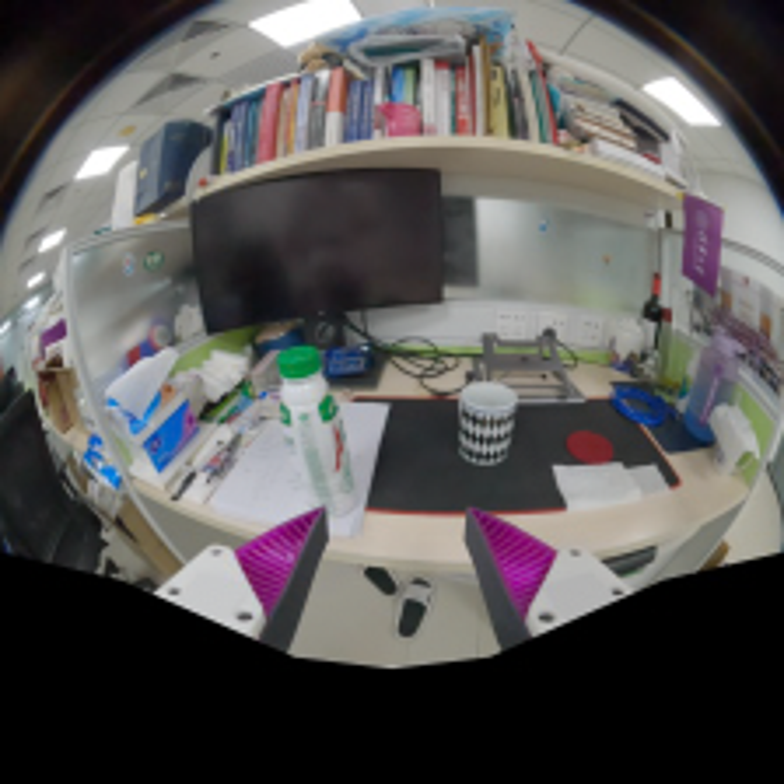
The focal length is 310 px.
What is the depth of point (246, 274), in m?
0.576
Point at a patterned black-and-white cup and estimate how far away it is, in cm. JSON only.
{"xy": [488, 425], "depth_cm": 38.5}
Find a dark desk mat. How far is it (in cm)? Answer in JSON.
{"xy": [554, 456], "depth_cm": 41.1}
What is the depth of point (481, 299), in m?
0.739
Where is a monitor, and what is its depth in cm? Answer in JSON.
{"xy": [320, 246], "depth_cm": 58.3}
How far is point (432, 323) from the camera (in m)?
0.759
